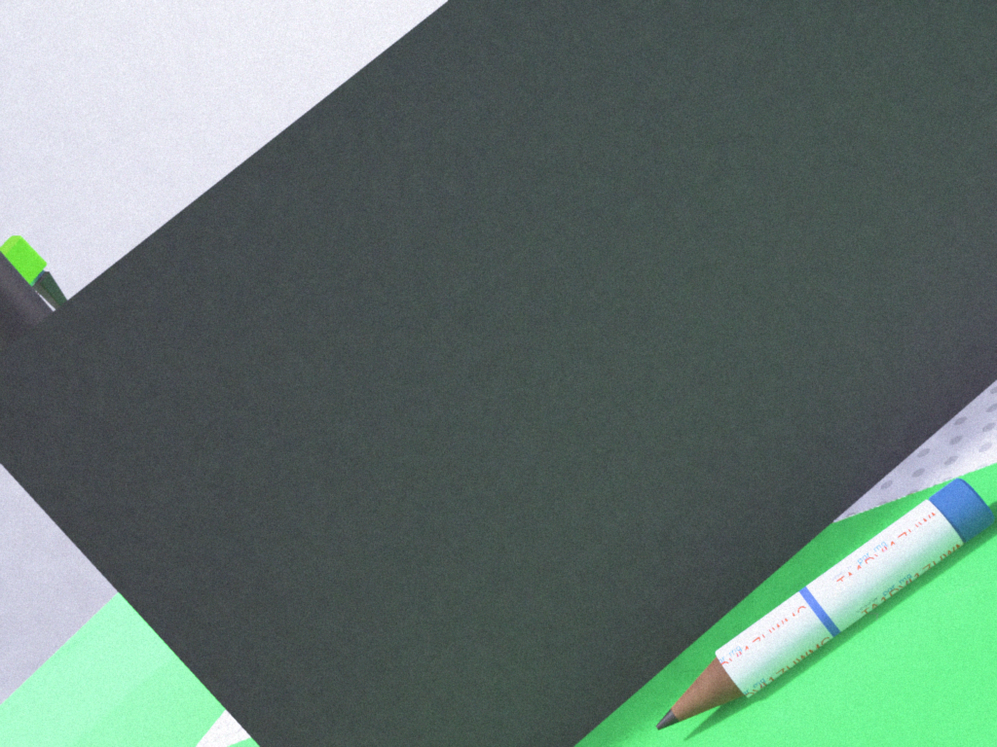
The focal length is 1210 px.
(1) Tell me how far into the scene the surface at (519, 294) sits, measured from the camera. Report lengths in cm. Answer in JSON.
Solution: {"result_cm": 39.6}
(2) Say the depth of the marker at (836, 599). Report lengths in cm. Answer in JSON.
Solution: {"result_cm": 35.6}
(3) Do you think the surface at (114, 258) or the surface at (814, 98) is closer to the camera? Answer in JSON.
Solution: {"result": "surface at (814, 98)"}
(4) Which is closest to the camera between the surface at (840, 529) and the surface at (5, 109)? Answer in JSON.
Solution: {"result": "surface at (840, 529)"}
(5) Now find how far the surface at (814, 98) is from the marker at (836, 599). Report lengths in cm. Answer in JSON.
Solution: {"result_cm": 16.8}
